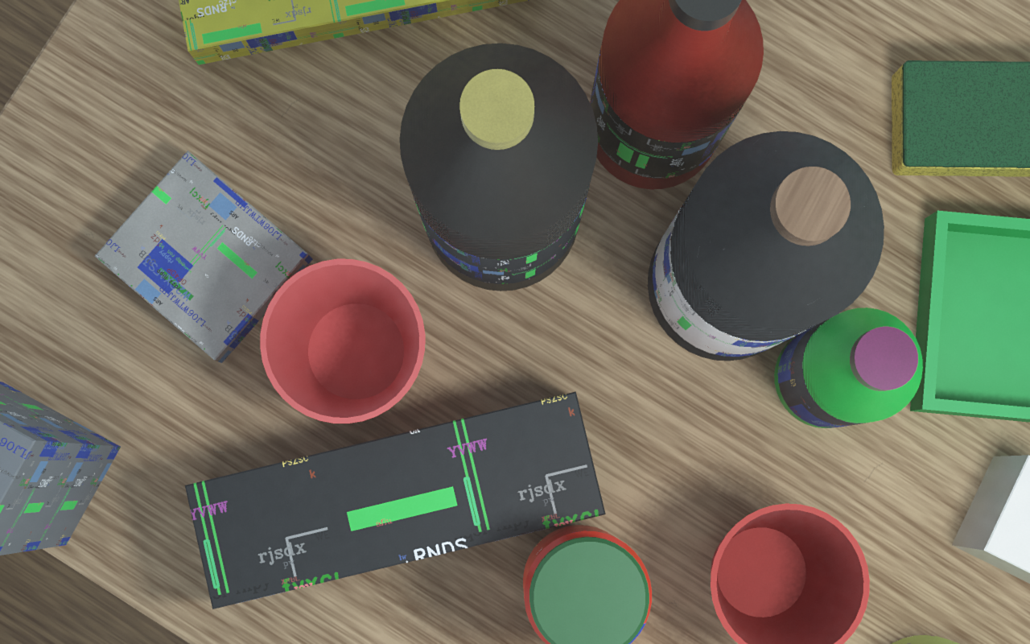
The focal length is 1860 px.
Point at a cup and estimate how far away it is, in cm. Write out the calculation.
Location: (342, 340)
Edges: (260, 341), (424, 341)
Size in pixels = 424 − 260 = 164 px
Real size ≈ 8.5 cm
Depth = focal length × real size ÷ size in pixels = 1860 × 8.5 ÷ 164 = 96.4 cm
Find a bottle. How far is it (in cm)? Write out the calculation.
Location: (500, 163)
Edges: (400, 141), (588, 188)
Size in pixels = √((588 − 400)² + (188 − 141)²) = 194 px
Real size ≈ 8.5 cm
Depth = focal length × real size ÷ size in pixels = 1860 × 8.5 ÷ 194 = 81.5 cm
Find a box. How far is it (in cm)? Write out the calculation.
Location: (203, 257)
Edges: (158, 310), (249, 204)
Size in pixels = √((249 − 158)² + (310 − 204)²) = 140 px
Real size ≈ 7.7 cm
Depth = focal length × real size ÷ size in pixels = 1860 × 7.7 ÷ 140 = 102.3 cm
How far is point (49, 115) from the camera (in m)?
1.062
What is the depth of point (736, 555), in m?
1.038
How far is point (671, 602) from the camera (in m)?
1.040
